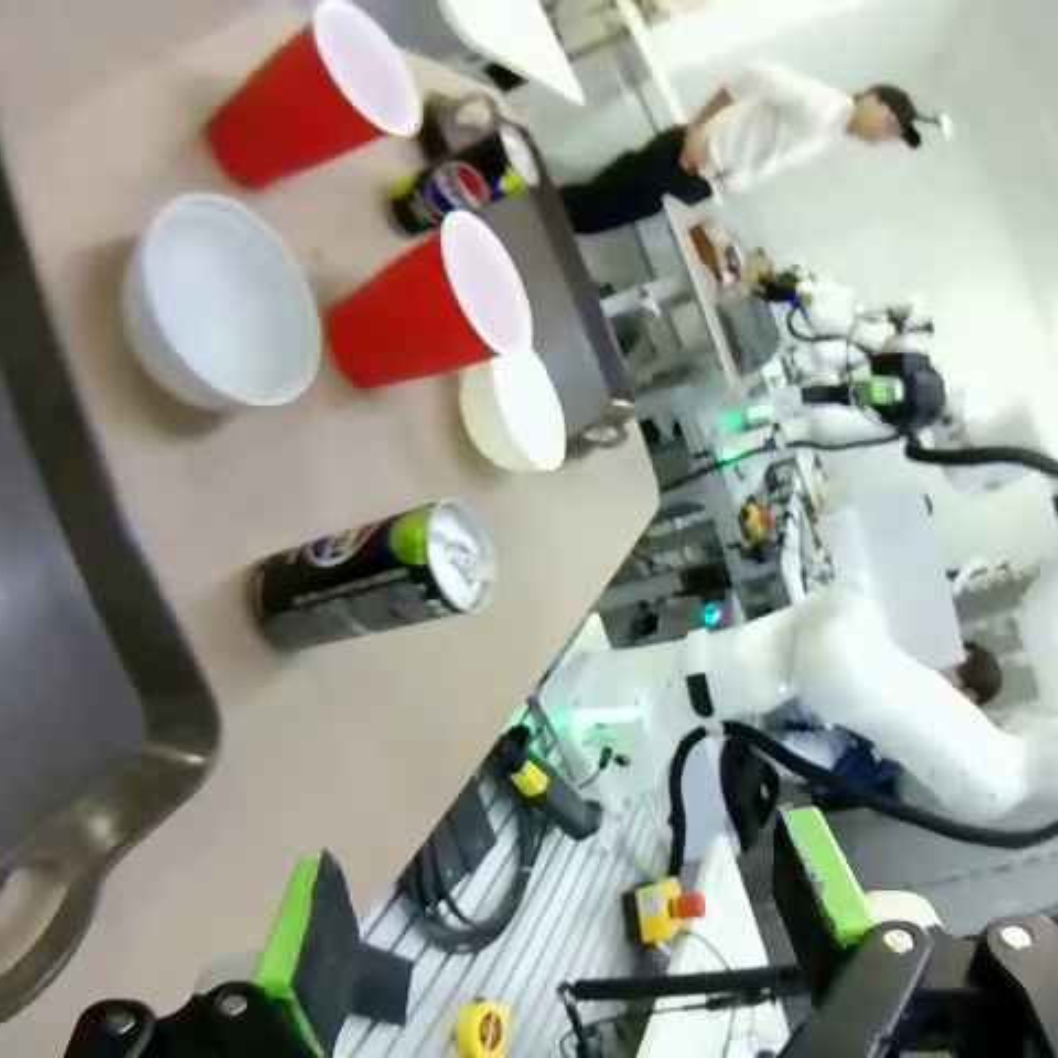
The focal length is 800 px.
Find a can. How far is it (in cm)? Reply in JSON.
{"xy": [413, 567], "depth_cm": 35.0}
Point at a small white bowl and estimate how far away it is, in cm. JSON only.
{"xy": [217, 298], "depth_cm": 40.3}
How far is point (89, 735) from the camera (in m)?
0.30
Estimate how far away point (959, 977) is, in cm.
7.8
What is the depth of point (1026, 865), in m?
3.49
